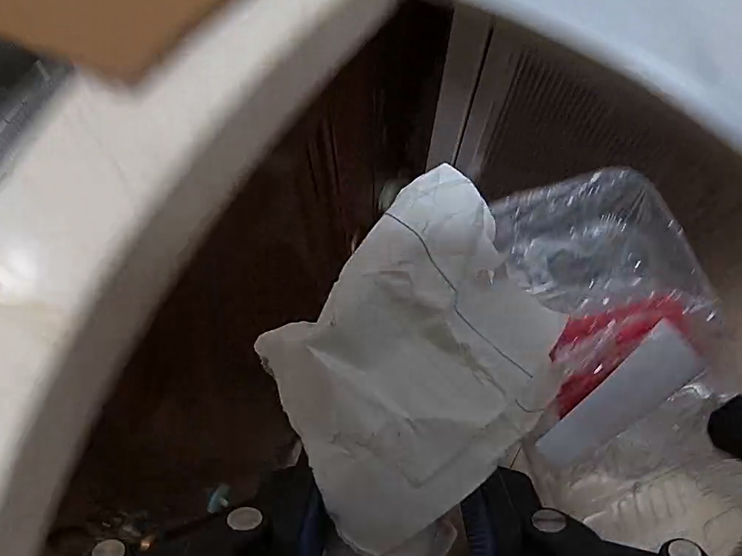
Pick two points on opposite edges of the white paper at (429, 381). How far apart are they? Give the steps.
True size ~ 5.2 cm
Edges: (333, 288), (504, 455)
Size in the image = sqrt((504 - 333)**2 + (455 - 288)**2) = 239 px
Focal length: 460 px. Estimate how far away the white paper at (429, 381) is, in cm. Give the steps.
Depth = focal length * true size / size in the image = 460 * 5.2 / 239 = 10.0 cm
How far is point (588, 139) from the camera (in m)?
0.257
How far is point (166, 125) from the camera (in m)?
0.134
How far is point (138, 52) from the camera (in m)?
0.136
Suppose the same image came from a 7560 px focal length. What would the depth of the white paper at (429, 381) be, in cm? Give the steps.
Depth = focal length * true size / size in the image = 7560 * 5.2 / 239 = 164.5 cm
